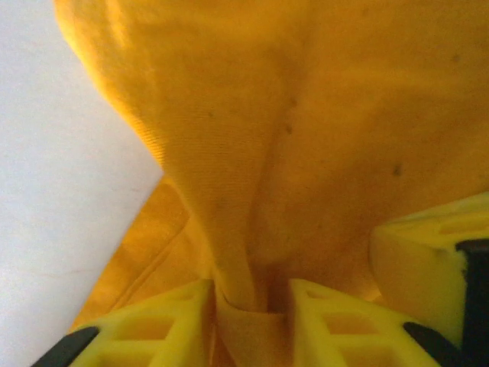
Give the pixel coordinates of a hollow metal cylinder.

This image doesn't seem to have a hollow metal cylinder in it.

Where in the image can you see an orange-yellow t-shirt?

[306, 115]

